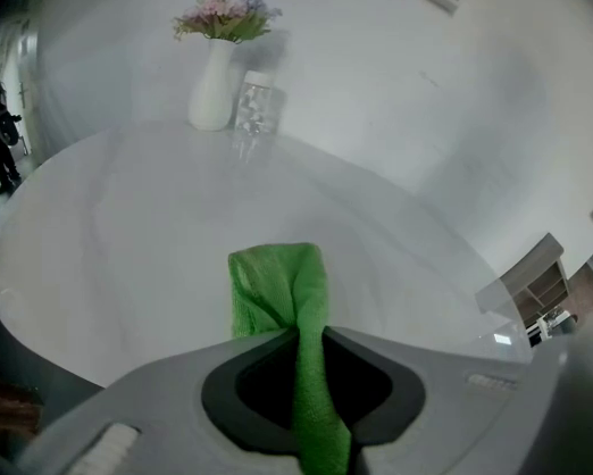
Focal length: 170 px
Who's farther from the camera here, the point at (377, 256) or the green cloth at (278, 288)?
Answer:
point at (377, 256)
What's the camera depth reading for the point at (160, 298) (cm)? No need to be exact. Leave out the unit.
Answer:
10
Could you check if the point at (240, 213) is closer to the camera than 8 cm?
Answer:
No
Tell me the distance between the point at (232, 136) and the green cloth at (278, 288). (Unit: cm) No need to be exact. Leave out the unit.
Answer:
37
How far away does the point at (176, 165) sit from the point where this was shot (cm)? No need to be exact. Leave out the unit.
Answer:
22
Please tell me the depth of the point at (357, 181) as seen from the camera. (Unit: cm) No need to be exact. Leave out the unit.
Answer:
37
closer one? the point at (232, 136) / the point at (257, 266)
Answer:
point at (257, 266)
